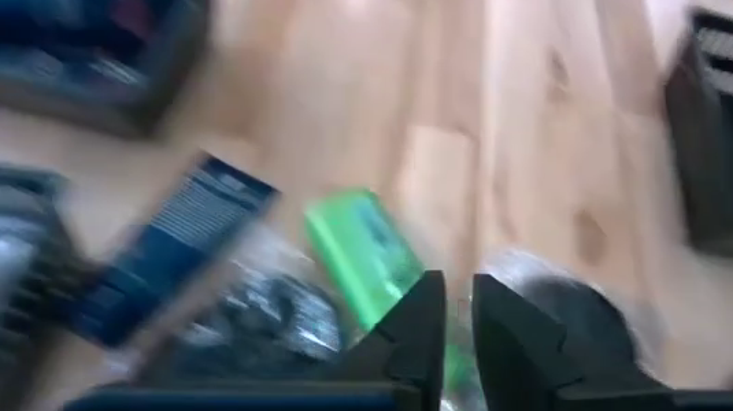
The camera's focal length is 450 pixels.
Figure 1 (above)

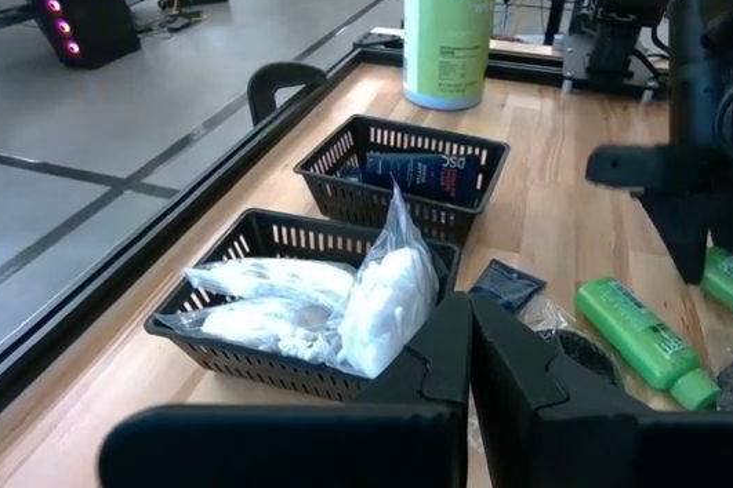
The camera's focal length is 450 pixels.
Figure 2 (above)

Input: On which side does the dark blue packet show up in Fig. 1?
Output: left
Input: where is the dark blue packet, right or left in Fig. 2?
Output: right
